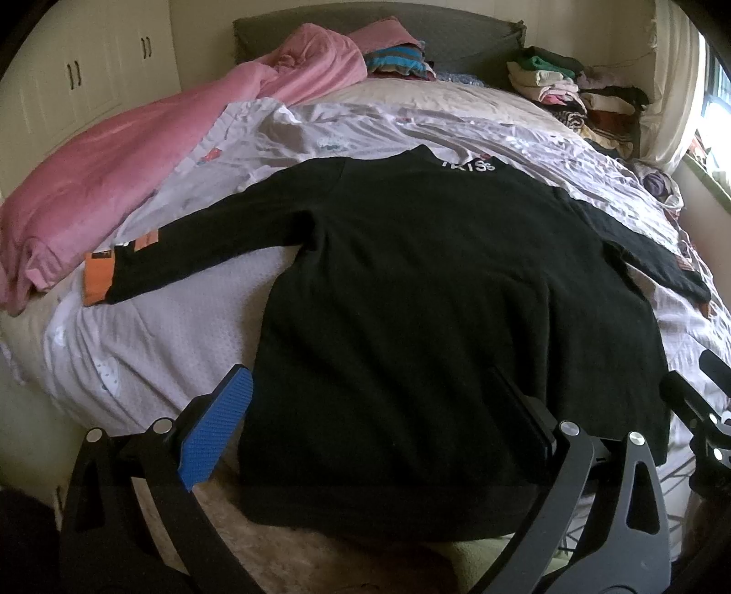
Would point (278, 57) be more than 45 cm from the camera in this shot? yes
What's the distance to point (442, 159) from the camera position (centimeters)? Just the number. 42.3
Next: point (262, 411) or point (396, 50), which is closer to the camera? point (262, 411)
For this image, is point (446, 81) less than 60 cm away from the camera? no
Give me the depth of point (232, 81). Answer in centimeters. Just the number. 57.6
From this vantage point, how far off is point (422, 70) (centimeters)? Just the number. 126.3
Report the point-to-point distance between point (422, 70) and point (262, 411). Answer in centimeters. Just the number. 182.1
